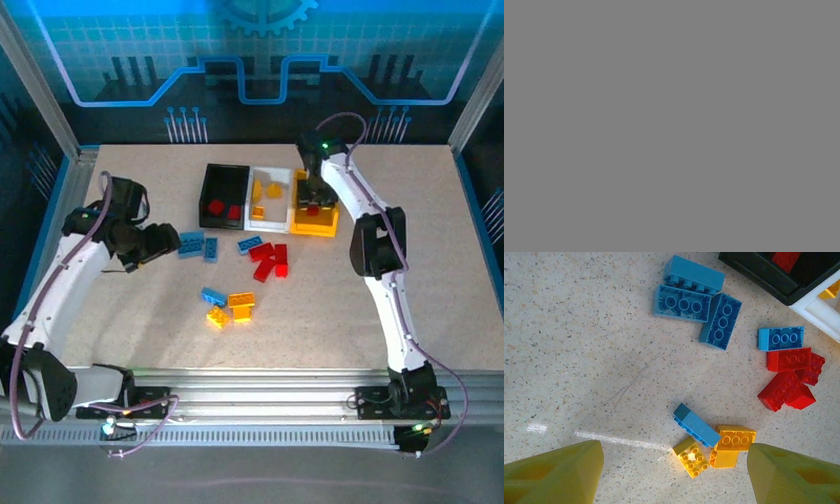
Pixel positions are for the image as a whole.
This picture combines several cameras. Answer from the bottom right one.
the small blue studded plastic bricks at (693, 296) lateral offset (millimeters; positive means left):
-20
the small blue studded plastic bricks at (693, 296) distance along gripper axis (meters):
0.191
